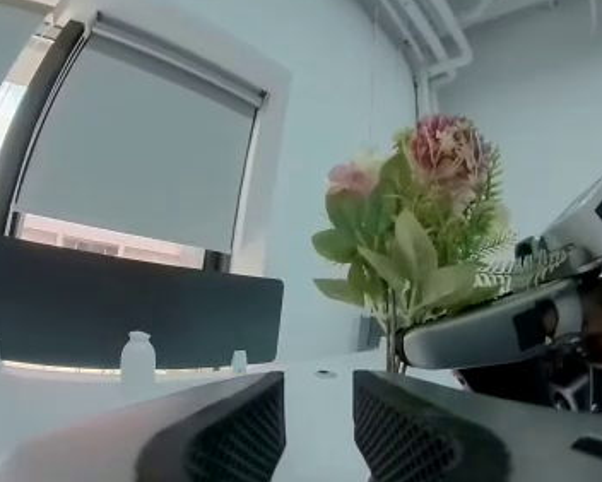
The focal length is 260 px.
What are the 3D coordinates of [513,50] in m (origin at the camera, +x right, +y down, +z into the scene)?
(1.579, -1.474, 1.335)

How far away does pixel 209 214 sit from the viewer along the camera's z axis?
86.6 cm

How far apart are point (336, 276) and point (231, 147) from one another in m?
0.63

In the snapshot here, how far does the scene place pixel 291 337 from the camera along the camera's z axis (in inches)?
32.30

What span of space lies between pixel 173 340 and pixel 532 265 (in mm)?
612

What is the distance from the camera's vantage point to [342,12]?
3.791 ft

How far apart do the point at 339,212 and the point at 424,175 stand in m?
0.06

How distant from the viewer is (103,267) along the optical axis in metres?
0.44

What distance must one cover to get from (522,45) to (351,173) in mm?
2451

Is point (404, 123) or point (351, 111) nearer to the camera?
point (351, 111)

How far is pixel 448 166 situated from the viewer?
133 mm

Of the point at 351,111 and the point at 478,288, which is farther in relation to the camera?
the point at 351,111

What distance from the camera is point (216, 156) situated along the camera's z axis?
0.89 m

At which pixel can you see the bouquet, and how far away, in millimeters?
(428,216), 134 millimeters

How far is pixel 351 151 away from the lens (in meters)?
1.09

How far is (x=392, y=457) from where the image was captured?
0.221ft

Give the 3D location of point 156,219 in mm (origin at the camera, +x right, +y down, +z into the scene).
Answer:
(-449, -68, 750)
